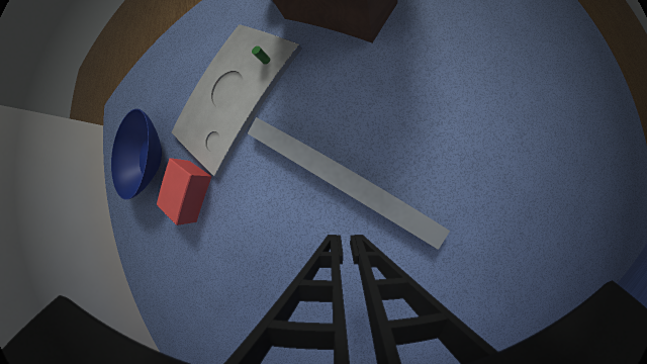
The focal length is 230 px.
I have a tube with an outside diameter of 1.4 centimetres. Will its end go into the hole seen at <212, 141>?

yes

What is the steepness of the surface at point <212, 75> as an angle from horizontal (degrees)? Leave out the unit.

1

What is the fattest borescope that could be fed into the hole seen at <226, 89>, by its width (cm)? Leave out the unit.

5.0

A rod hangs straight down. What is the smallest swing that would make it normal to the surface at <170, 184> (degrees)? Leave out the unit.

0

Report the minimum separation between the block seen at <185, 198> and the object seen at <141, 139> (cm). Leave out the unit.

3.2

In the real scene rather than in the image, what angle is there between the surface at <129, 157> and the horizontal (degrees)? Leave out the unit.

49

